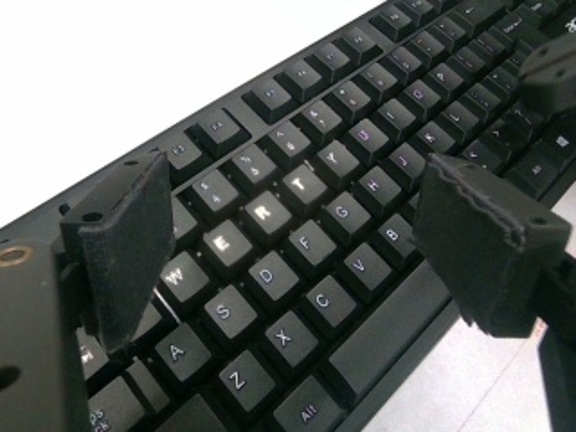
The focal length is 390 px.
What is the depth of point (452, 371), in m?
0.15
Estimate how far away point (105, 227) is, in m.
0.07
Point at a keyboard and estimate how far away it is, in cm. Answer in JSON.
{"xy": [301, 310], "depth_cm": 13.4}
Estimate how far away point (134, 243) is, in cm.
8.7
